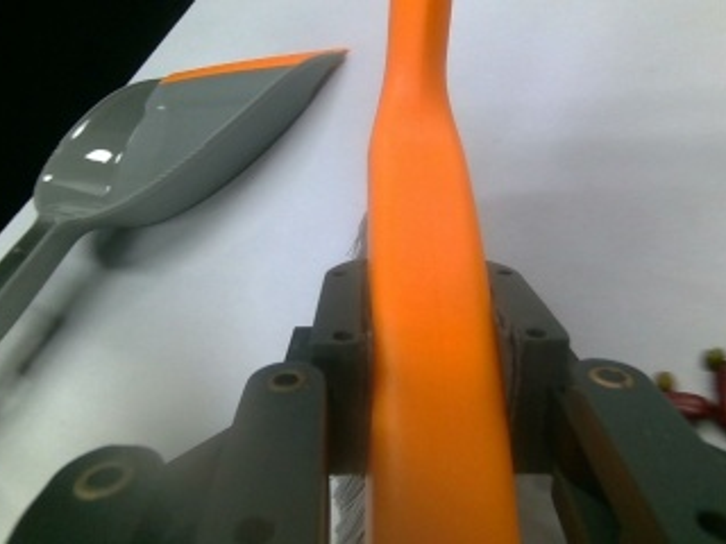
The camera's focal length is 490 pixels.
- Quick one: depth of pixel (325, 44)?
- Around 28.4 centimetres.
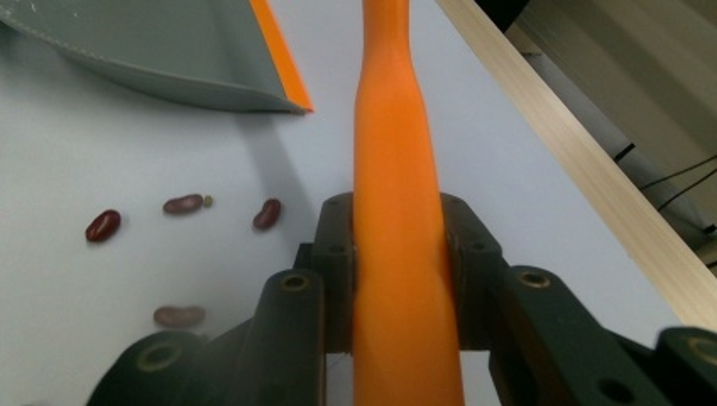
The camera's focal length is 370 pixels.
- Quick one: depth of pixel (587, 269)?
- Around 20.8 centimetres.
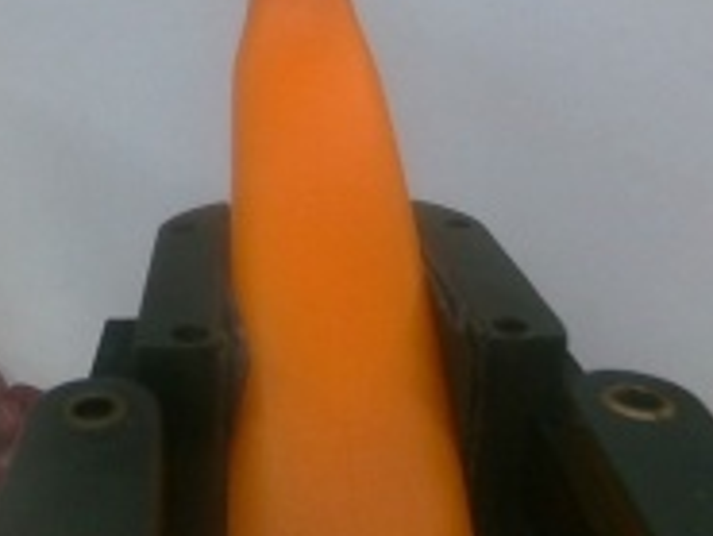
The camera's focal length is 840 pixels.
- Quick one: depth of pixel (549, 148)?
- Around 23.6 centimetres.
